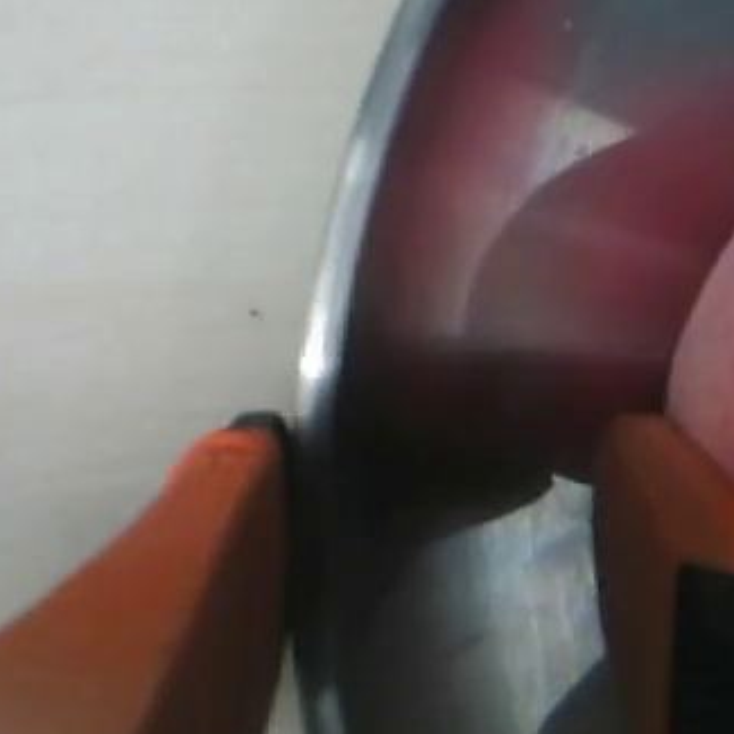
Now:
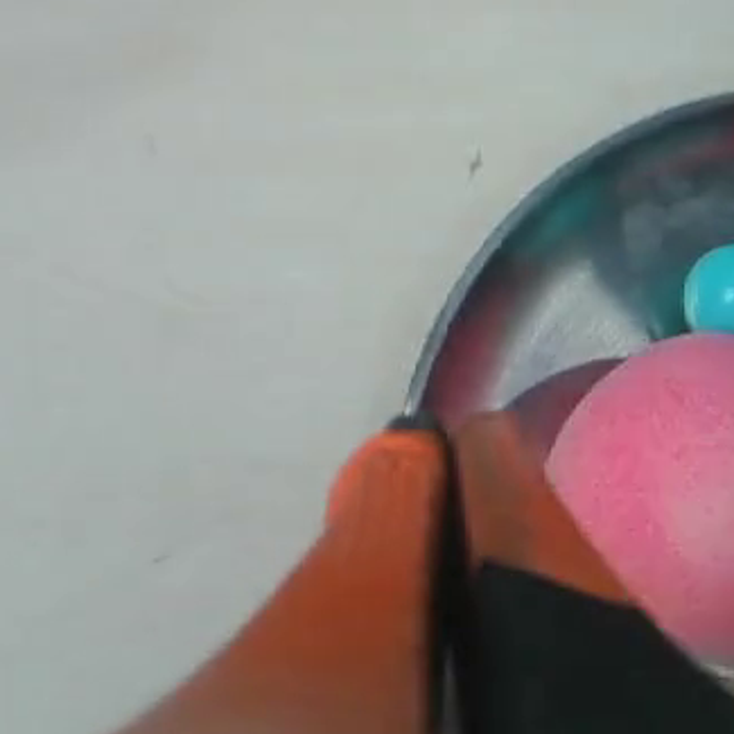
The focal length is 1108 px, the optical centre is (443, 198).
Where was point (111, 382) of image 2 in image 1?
out of view
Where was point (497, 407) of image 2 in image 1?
[536, 162]
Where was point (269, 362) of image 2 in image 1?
[19, 58]
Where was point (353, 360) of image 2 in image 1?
[223, 56]
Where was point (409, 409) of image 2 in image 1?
[360, 184]
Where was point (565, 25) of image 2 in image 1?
out of view
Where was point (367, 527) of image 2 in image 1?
on the gripper
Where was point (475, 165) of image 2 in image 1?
out of view
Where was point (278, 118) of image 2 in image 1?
out of view
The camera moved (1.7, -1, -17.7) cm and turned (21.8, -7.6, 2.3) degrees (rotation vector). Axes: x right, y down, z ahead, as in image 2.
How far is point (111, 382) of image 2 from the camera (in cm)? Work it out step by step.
Match in image 1: out of view, so can't triangulate
Depth by eye ≈ 29.9 cm
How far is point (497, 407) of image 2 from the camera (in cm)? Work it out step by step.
Match in image 1: (536, 162)
Lens distortion: small
With the camera's turn undone = (536, 162) rotated by (-21.8, 7.6, -2.3) degrees = (707, 597)
Parallax in x = 707 − 497 = 210 px
Pixels from centre = 707 − 443 = 264 px
Depth = (focal length × move right − pixels from centre × move ahead) / parallax = (1108 × 1.7 − 264 × (-17.7)) / 210 = (1883.6 − (-4672.8)) / 210 = 6556.4 / 210 = 31.2 cm
